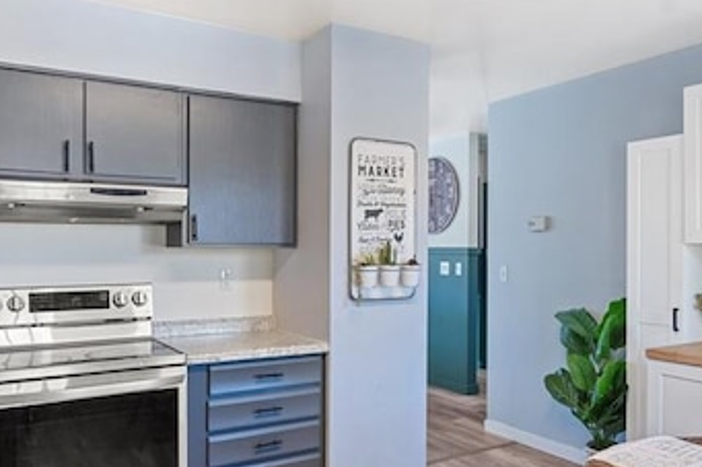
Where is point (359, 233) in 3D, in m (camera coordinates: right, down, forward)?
(0.04, 0.00, 3.22)

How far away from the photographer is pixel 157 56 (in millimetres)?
3063

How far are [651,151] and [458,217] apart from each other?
276 cm

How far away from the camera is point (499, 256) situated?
4.76 metres

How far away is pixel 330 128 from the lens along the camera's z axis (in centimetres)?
316

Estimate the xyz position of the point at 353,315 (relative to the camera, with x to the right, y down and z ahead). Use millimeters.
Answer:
(12, 428, 3200)

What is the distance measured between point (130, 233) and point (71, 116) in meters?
0.68

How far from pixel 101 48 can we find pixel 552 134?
2.93 meters

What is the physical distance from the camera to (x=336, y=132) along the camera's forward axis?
3.16 metres

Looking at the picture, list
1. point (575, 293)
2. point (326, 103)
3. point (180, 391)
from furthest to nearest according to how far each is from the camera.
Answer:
point (575, 293)
point (326, 103)
point (180, 391)

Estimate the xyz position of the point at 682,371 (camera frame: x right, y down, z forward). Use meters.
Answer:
(1.59, 0.66, 2.96)

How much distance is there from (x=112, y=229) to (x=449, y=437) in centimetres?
288

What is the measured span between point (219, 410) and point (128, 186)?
1132 mm

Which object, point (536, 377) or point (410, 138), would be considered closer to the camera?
point (410, 138)

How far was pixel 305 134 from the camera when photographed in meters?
3.39

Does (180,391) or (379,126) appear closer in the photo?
(180,391)

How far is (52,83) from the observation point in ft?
9.21

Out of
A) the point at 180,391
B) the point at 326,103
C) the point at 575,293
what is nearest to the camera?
the point at 180,391

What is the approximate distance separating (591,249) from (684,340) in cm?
93

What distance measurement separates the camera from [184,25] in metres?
3.14

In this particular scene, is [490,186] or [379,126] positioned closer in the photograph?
[379,126]

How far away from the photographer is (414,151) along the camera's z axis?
3.43m

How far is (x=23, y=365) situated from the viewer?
2.47m
